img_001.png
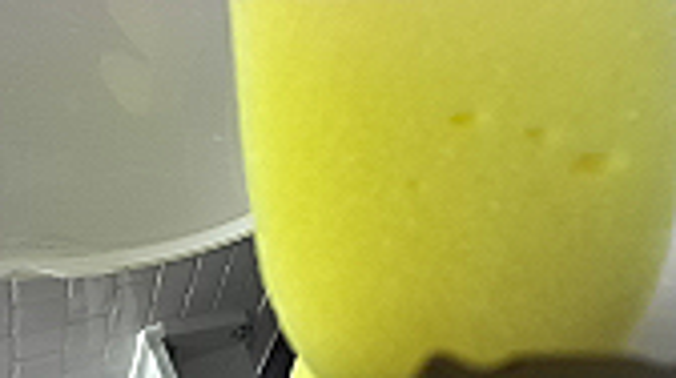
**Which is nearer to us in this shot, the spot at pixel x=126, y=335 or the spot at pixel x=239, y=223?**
The spot at pixel x=239, y=223

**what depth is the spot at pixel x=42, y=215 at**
28.6 cm

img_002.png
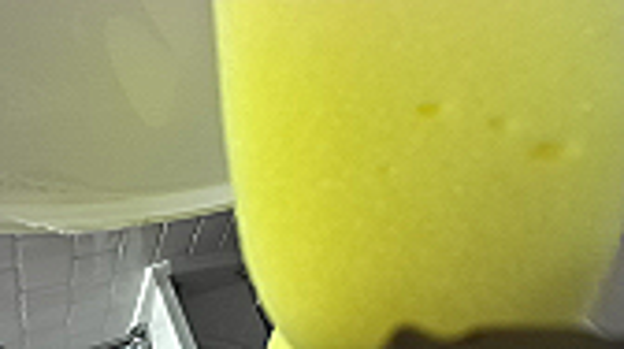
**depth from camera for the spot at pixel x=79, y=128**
19.4 cm

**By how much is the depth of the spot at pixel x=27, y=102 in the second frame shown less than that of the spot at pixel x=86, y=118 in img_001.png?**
10.7 cm

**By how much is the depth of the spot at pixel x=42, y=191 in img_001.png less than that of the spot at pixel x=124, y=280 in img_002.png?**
45.8 cm

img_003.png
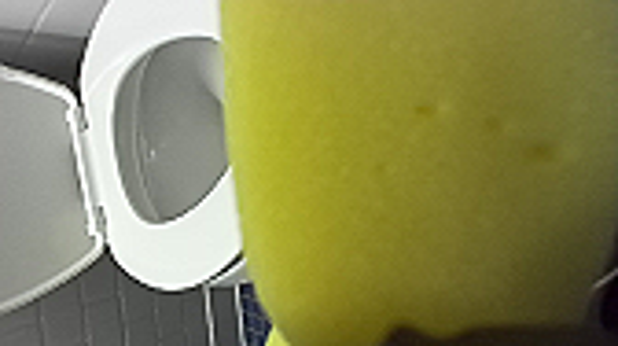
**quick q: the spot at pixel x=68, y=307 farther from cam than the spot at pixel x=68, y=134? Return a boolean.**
True

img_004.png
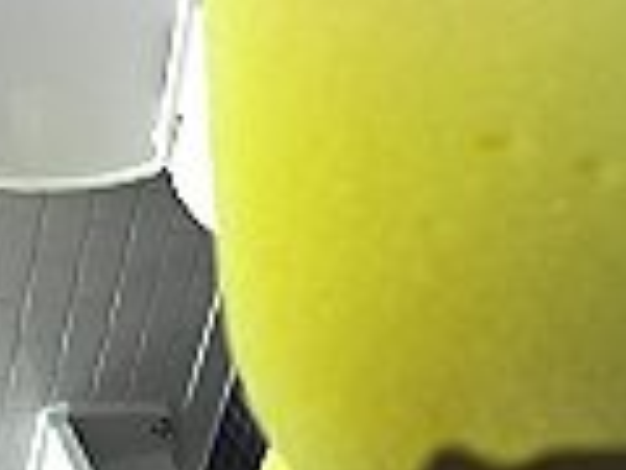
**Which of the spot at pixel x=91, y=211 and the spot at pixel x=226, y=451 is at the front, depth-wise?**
The spot at pixel x=91, y=211

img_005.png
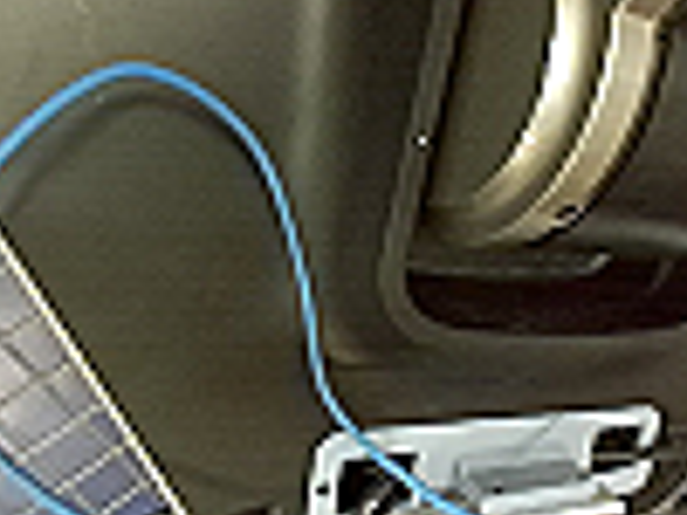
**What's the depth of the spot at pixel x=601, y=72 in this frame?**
17.6 cm

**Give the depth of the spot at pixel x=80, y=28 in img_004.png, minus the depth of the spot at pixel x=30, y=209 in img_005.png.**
31.6 cm

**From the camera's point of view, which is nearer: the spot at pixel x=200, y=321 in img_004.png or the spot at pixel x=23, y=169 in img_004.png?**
The spot at pixel x=23, y=169 in img_004.png

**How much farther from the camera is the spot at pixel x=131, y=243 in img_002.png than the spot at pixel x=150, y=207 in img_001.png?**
34.8 cm

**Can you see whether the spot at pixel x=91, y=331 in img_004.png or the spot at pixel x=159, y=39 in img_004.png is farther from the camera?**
The spot at pixel x=91, y=331 in img_004.png

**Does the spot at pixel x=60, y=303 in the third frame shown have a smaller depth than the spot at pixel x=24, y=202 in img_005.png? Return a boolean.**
False

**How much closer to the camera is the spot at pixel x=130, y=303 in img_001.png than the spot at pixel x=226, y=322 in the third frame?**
29.2 cm

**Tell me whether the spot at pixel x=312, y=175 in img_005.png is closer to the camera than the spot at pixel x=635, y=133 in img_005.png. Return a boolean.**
False

